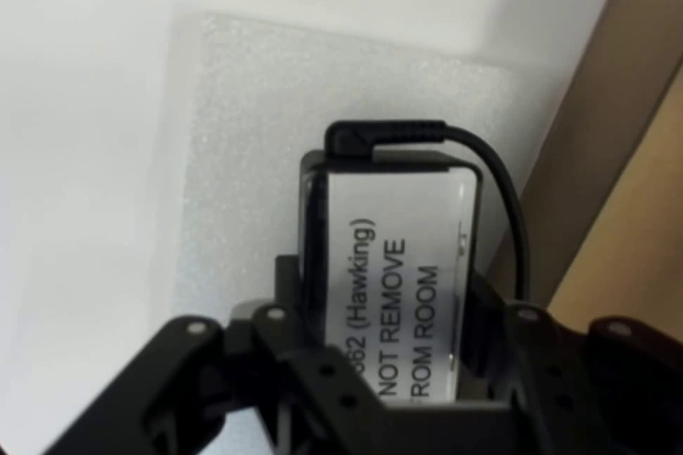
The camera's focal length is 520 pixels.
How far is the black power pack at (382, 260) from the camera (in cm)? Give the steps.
Physical size ≈ 4.9 cm
Edge pixels: (298, 259), (472, 263)
Size in the image = √((472 − 298)² + (263 − 259)²) = 174 px
Depth = focal length × physical size / size in the image = 520 × 4.9 / 174 = 14.6 cm
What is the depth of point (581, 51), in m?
0.17
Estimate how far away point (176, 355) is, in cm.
10.7
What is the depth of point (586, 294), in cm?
21.1
